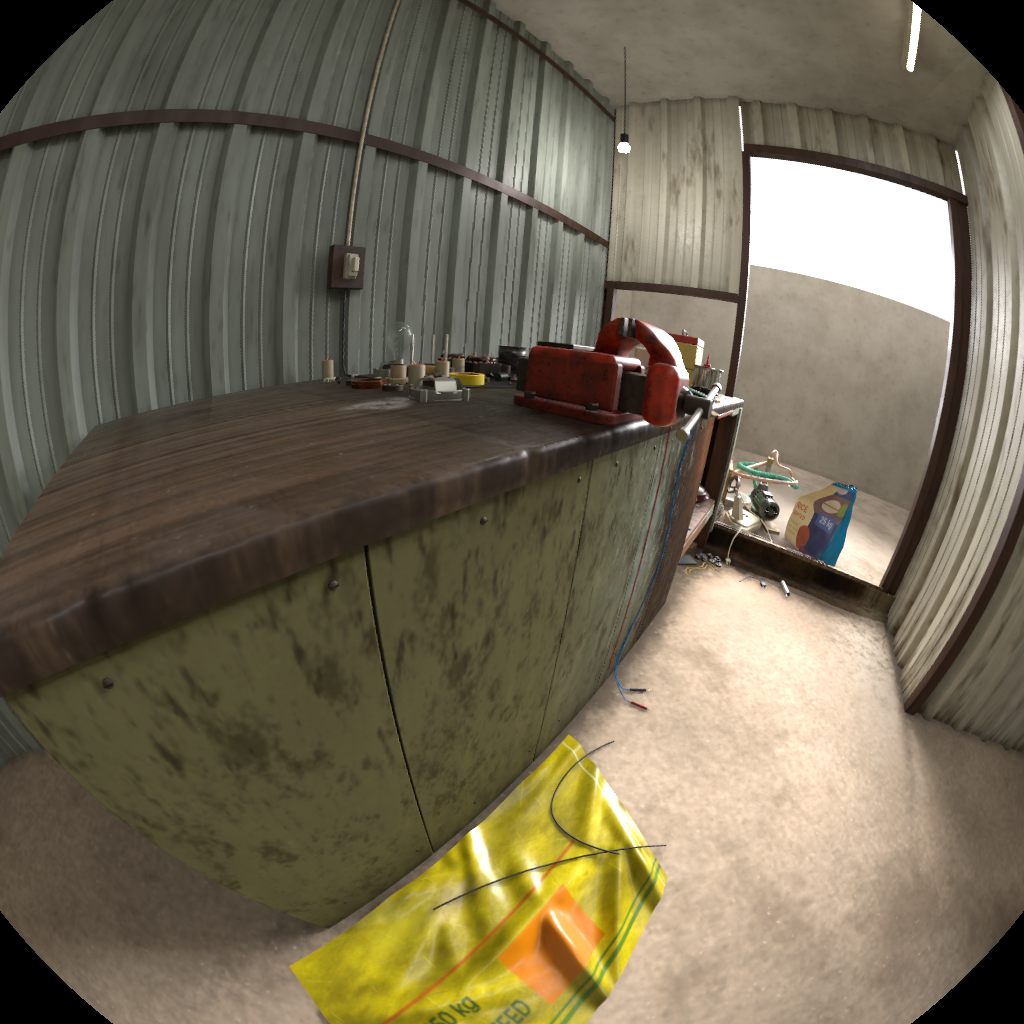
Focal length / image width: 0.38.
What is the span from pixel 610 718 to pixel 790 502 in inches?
94.84

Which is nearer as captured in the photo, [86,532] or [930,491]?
[86,532]

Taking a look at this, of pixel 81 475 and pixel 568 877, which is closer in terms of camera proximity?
pixel 81 475

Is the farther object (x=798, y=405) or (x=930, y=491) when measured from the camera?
(x=798, y=405)

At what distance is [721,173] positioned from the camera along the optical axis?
3.909 ft

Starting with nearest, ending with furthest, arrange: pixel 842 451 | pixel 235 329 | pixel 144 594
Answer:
pixel 144 594, pixel 235 329, pixel 842 451

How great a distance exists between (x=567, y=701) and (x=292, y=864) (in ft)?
2.13

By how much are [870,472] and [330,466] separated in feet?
15.63

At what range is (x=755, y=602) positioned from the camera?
1.41 m

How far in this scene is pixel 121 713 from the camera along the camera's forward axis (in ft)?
0.42

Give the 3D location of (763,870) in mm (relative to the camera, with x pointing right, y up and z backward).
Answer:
(545, -777, -461)

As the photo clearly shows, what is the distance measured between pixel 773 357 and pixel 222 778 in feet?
15.53

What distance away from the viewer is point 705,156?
118.9 centimetres

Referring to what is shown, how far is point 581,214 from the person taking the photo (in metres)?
1.46

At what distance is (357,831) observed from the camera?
34.4cm

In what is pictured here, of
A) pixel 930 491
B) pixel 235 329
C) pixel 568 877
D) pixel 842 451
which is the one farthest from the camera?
pixel 842 451

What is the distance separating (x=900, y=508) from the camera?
8.817 ft

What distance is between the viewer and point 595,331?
75.22 inches

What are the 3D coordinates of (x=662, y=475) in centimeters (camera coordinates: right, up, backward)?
(31.5, 7.6, -77.5)

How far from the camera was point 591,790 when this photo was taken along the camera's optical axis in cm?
70.5

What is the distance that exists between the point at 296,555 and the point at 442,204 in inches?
50.21

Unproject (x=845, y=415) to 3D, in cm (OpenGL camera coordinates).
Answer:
(349.3, 101.1, -296.3)

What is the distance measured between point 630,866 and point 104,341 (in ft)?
5.05
